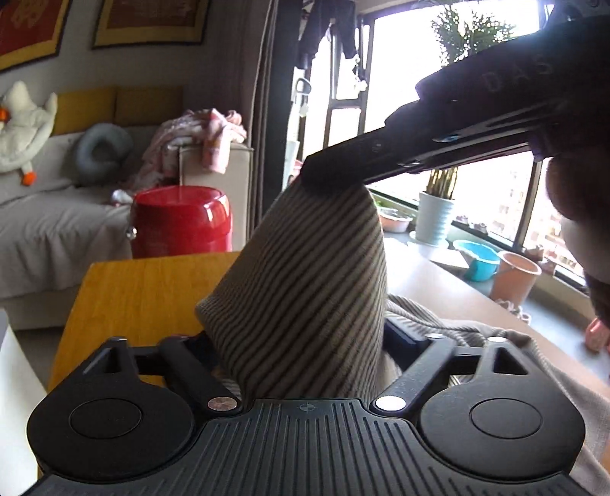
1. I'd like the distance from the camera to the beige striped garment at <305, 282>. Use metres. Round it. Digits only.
0.10
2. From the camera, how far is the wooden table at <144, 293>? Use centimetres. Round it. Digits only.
29
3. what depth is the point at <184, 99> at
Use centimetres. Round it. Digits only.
135
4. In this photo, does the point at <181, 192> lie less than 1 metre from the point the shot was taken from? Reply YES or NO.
YES.
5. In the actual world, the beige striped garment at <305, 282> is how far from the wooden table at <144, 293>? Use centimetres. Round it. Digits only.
27
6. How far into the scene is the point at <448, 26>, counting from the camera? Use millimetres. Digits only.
1450
